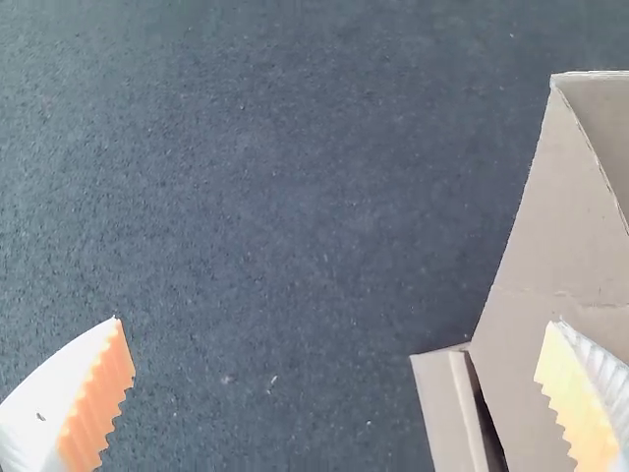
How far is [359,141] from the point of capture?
313 millimetres

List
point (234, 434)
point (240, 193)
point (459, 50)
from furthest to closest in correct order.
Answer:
point (459, 50) → point (240, 193) → point (234, 434)

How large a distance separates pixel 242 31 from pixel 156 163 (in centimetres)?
10.5

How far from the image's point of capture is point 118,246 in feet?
0.953

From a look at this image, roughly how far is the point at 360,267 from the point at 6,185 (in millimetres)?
239

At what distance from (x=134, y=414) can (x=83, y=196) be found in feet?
0.438

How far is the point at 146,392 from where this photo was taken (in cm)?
27.3

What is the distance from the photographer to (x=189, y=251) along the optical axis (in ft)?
0.960

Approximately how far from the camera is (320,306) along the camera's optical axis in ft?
0.951

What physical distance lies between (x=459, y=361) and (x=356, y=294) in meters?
0.101

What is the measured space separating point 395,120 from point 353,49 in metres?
0.057

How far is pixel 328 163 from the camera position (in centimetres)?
30.9

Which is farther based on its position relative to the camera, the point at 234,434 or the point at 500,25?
the point at 500,25

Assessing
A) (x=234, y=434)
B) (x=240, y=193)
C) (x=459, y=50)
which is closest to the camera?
(x=234, y=434)

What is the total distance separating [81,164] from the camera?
301 mm

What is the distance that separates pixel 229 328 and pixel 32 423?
20.1 centimetres

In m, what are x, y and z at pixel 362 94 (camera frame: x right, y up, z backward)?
(0.014, 0.092, -0.321)

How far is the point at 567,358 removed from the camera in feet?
0.359

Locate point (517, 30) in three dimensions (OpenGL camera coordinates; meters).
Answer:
(0.128, 0.154, -0.342)

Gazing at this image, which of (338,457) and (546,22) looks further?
(546,22)

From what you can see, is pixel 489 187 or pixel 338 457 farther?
pixel 489 187

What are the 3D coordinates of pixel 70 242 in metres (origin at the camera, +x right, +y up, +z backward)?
(-0.161, 0.002, -0.289)

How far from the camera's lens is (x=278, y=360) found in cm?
28.2
